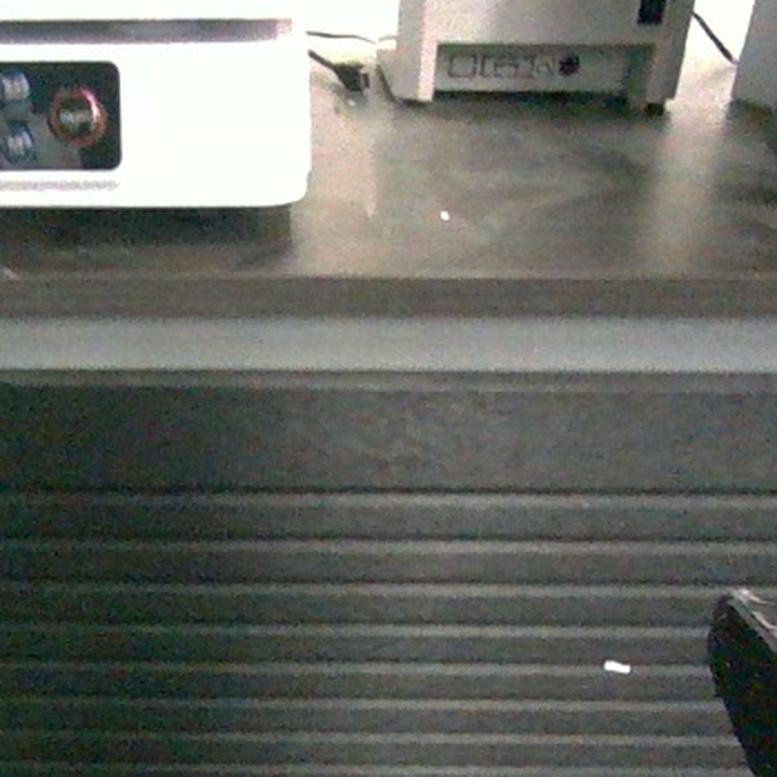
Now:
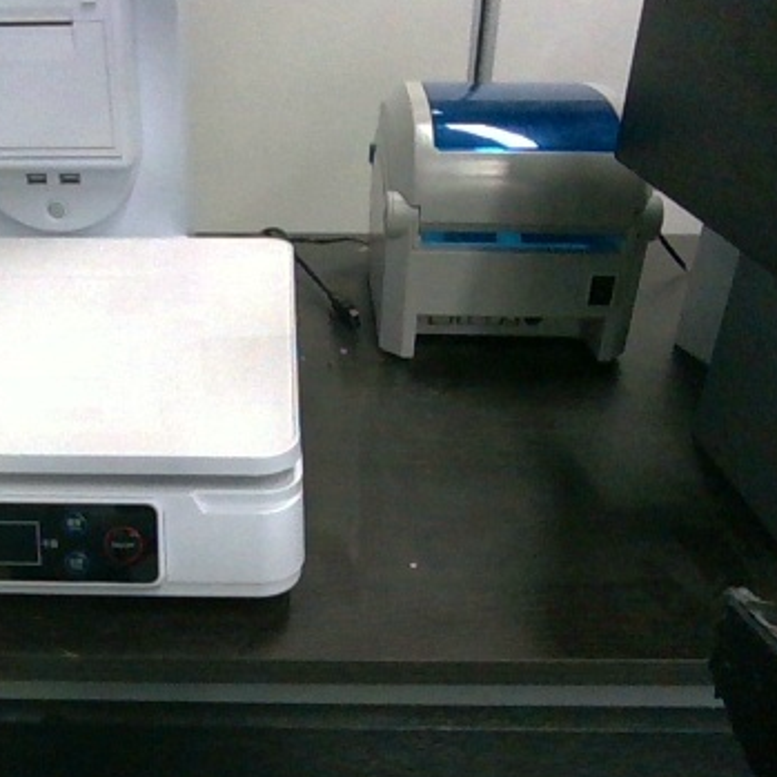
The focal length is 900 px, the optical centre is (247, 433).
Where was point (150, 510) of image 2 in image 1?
[109, 70]
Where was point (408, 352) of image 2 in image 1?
[426, 95]
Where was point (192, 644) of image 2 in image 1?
[167, 267]
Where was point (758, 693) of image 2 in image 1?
on the gripper
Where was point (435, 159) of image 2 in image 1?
out of view
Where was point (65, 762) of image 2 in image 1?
[9, 444]
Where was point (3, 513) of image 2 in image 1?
out of view
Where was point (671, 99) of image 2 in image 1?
out of view
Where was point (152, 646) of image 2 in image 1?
[115, 268]
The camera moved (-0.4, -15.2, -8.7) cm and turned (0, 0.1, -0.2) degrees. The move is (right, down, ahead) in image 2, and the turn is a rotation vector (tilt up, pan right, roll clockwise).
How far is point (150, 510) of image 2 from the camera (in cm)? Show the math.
Same point in image 1: (109, 70)
Lens distortion: small
With the camera's turn undone = (109, 70) rotated by (0, -0.1, 0.2) degrees = (109, 69)
Disparity in y = 69 - 510 = -441 px
Pixels from centre = 69 - 433 = -364 px
Depth = (focal length · move down - pixels from centre · move ahead) / disparity = (900 · (-15.2) - (-364) · (-8.7)) / (-441) = (-13680 - 3166.8) / (-441) = -16846.8 / (-441) = 38.2 cm
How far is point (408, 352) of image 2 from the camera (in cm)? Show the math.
Same point in image 1: (426, 95)
Lens distortion: small
With the camera's turn undone = (426, 95) rotated by (0, -0.1, 0.2) degrees = (426, 96)
Disparity in y = 96 - 352 = -256 px
Pixels from centre = 96 - 433 = -337 px
Depth = (focal length · move down - pixels from centre · move ahead) / disparity = (900 · (-15.2) - (-337) · (-8.7)) / (-256) = (-13680 - 2931.9) / (-256) = -16611.9 / (-256) = 64.9 cm
